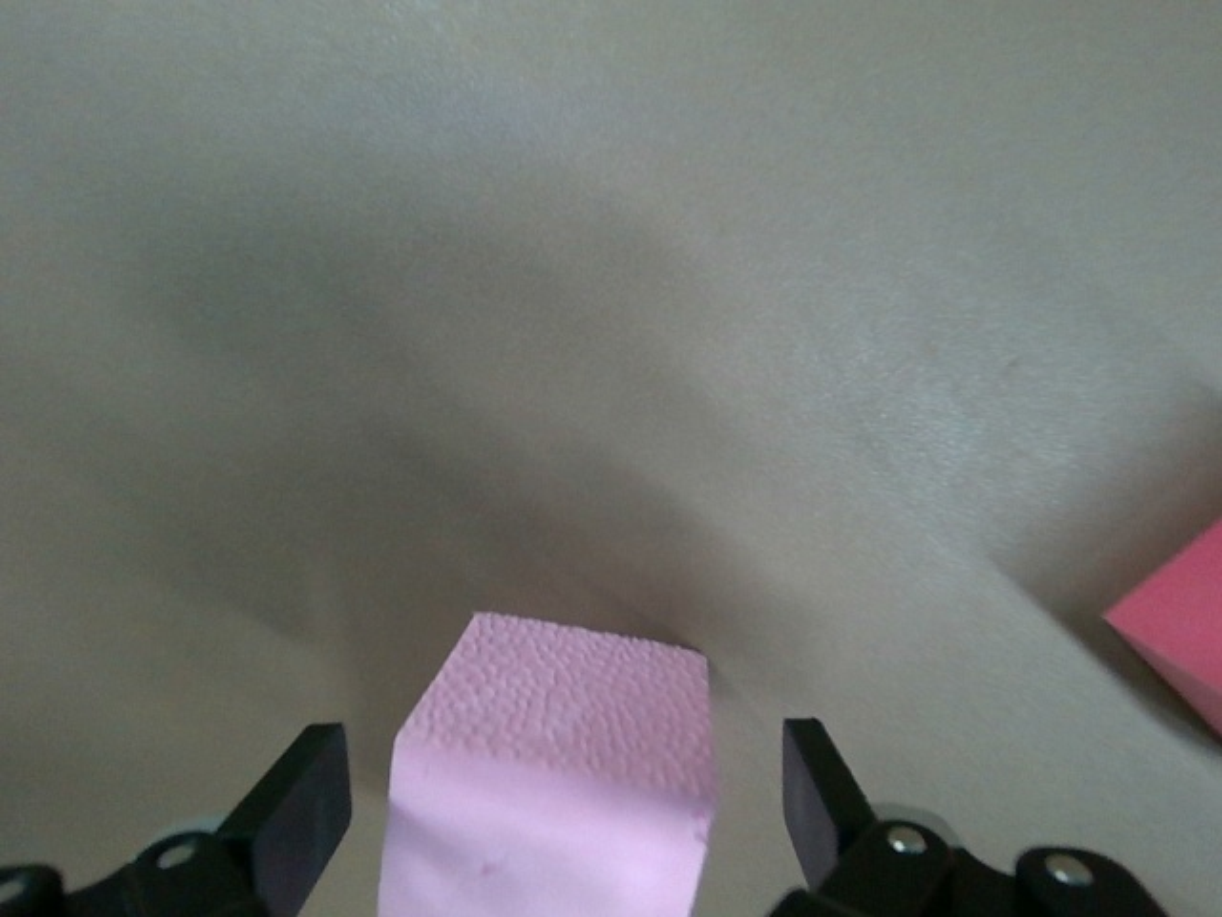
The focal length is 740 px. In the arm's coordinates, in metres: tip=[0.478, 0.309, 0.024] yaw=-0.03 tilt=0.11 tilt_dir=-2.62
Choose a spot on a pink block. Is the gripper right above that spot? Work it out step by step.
Pink block: pixel (575, 734)
Where the gripper would land: (567, 730)
Error right in the picture ≈ 0.006 m
Error up in the picture ≈ 0.012 m
Picture right, in the arm's axes = (cos(yaw), sin(yaw)) = (cos(-0.03), sin(-0.03)) = (1.000, -0.030)
Picture up, in the arm's axes = (-sin(yaw), cos(yaw)) = (0.030, 1.000)
Move = error right × picture right + error up × picture up = 0.006 × (1.000, -0.030) + 0.012 × (0.030, 1.000) = (0.006, 0.012) m
New position = tip + move = (0.478, 0.309) + (0.006, 0.012) = (0.484, 0.321) m
Distance to move = √(0.006² + 0.012²) = 0.013 m
Lined up (within 0.02 m)? 0.013 < 0.02, so yes
